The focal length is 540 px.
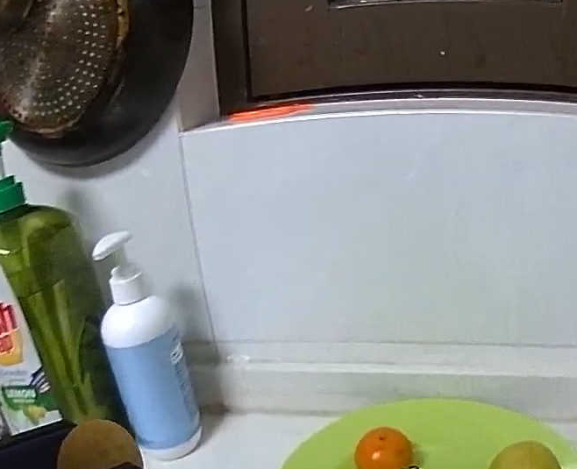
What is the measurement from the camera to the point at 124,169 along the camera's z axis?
0.457m

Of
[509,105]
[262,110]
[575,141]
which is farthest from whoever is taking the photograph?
[262,110]

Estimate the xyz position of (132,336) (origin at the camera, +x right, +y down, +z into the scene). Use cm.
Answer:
(-11.7, 6.8, 38.8)

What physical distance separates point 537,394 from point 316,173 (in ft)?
0.808

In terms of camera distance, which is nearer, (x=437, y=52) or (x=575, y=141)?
(x=575, y=141)

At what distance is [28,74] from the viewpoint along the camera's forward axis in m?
0.407

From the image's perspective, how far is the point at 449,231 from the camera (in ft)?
1.278

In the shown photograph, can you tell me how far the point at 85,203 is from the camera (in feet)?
1.572

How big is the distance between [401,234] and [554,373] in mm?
164

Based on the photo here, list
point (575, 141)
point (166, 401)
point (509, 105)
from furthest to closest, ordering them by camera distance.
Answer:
1. point (166, 401)
2. point (509, 105)
3. point (575, 141)

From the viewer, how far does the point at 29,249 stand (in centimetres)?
37.4

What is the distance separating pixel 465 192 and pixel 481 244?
0.137 feet

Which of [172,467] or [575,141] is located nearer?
[575,141]

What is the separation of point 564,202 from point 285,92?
0.249 metres

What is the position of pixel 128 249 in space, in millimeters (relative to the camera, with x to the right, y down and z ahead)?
(-145, 6, 480)

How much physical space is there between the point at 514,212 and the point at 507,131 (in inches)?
2.40

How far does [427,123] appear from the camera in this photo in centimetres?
37.4

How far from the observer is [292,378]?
1.477ft

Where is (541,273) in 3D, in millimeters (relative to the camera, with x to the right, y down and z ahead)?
(188, 24, 375)

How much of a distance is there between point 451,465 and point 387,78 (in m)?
0.314

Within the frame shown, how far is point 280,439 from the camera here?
42.5 centimetres

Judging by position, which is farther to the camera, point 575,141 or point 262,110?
point 262,110

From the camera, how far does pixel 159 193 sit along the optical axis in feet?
1.489
